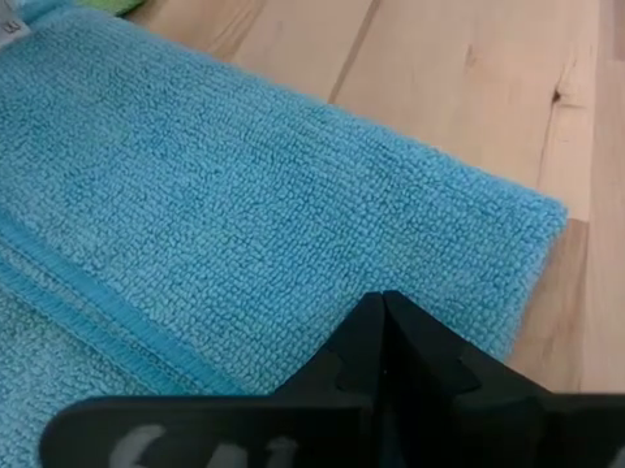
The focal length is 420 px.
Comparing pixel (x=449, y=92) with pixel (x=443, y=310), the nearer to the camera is pixel (x=443, y=310).
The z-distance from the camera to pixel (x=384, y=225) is 11.9 cm.
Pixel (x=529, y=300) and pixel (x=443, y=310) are 2.5 cm apart.
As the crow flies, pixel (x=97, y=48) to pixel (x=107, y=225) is 7.9 cm.
